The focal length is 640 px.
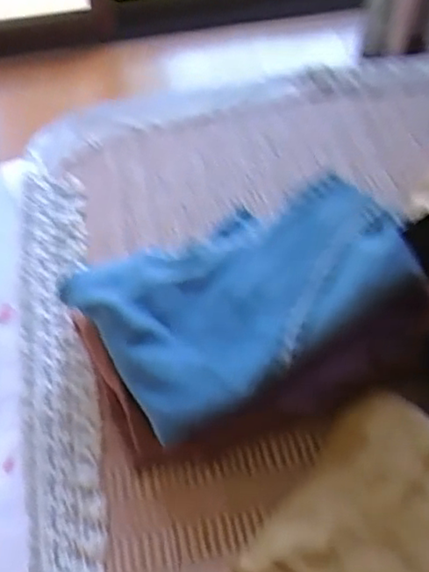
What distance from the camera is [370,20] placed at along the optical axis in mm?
2175

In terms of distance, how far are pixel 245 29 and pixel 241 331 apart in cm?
188.3

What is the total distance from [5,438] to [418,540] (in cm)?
33.1

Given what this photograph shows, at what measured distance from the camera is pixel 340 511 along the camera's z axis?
0.428 meters

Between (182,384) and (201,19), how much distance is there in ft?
6.049

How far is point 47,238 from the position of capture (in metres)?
0.658

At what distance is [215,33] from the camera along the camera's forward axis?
210.6cm

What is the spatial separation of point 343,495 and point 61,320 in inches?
11.77

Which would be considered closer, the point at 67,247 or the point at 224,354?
the point at 224,354

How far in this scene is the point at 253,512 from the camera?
0.443m

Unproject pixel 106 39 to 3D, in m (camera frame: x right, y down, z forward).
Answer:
(-0.334, -0.751, 2.045)

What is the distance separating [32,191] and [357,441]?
450 mm

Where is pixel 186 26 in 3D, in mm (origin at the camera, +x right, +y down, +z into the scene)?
(-90, -793, 2075)

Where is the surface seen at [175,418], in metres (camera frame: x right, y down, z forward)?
(-0.028, 0.094, 0.445)

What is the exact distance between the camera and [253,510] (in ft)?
1.458

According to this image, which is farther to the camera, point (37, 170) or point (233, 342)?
point (37, 170)

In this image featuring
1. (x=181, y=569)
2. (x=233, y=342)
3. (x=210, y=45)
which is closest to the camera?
(x=181, y=569)

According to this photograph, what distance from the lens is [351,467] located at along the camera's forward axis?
1.464ft

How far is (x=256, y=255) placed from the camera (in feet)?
1.764

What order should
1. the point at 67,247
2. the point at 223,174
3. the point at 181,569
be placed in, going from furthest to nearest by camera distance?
the point at 223,174 > the point at 67,247 > the point at 181,569

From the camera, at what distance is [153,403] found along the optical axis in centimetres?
44.6

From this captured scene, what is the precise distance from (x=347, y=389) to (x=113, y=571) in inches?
8.41

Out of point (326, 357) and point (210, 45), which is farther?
point (210, 45)
